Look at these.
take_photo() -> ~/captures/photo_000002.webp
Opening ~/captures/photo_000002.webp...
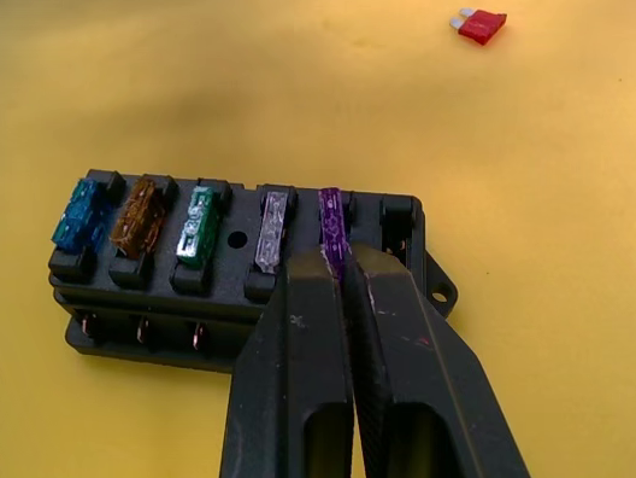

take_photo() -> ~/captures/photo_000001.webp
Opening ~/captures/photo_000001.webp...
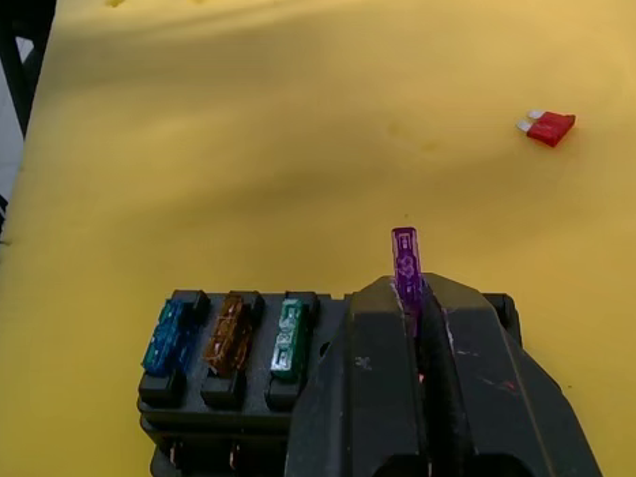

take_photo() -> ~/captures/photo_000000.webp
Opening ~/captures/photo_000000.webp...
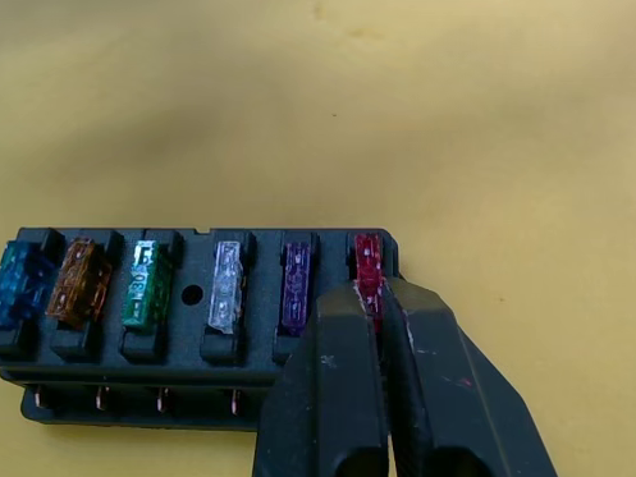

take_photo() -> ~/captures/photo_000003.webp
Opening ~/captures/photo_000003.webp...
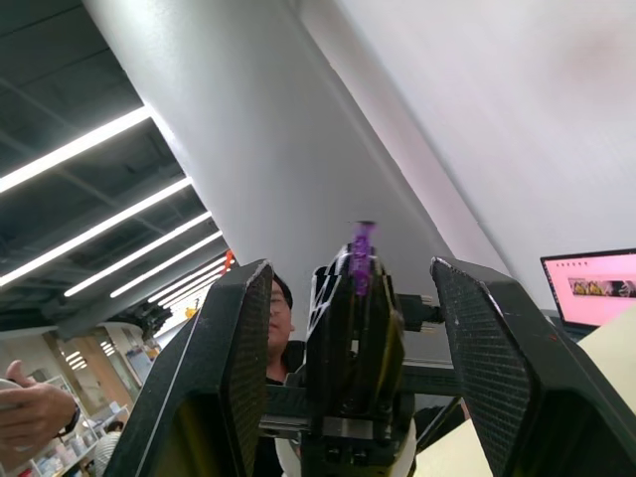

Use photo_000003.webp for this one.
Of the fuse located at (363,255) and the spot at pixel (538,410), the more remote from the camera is the fuse located at (363,255).
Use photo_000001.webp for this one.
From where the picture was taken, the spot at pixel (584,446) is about 0.06 m away.
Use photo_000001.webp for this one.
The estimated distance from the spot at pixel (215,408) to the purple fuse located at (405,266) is 0.06 m.
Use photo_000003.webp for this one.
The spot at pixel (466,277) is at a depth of 0.08 m.
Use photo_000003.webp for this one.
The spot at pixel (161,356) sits 0.06 m from the camera.
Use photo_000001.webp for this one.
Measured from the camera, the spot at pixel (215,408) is 0.12 m away.
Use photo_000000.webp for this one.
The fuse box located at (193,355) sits 0.11 m from the camera.
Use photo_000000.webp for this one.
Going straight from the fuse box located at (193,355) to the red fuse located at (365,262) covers 0.04 m.
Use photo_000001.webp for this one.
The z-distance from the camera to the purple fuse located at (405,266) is 0.10 m.
